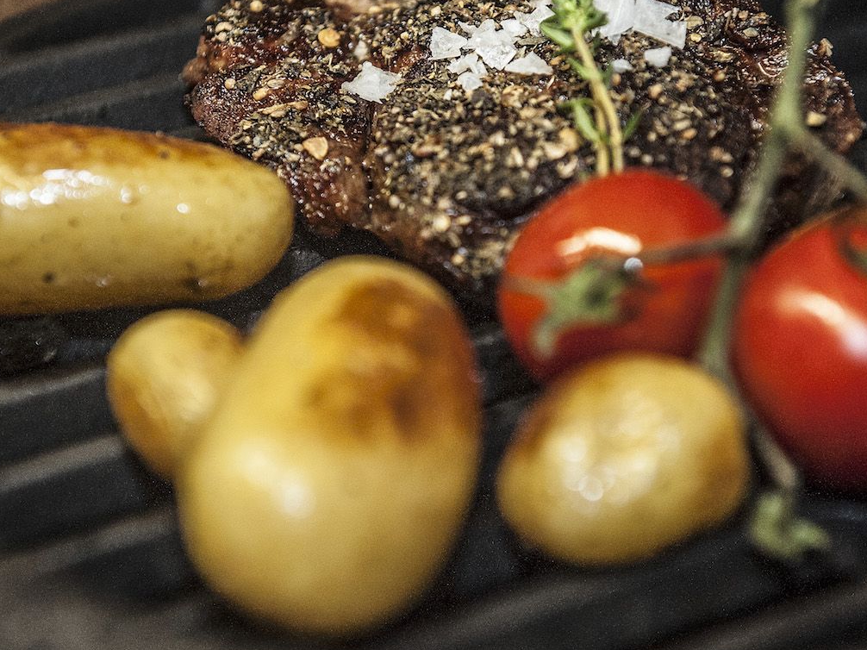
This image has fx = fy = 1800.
camera to the small potato at <46, 216> distance pls
(Unit: mm) Answer in JSON. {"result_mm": 312}
How far does the green tomato stem lie from the point of view of this shot, in mm? Answer in JSON. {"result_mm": 283}
the depth at the red cherry tomato at <855, 365>, in mm? Answer in JSON. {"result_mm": 273}
Estimate the camera's range to the seasoned steak crust. (Unit: mm) Answer in JSON. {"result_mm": 337}
Estimate depth: the thyme sprig at <564, 22>. (Unit: mm) Answer in JSON. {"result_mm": 336}
Tell me the distance from the viewpoint to pixel <352, 236>. (Unit: mm) Answer in JSON. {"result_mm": 358}
How far is the green tomato stem at <741, 253> from the seasoned steak crust at <510, 120>, in mm? Answer in JSON. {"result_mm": 68}
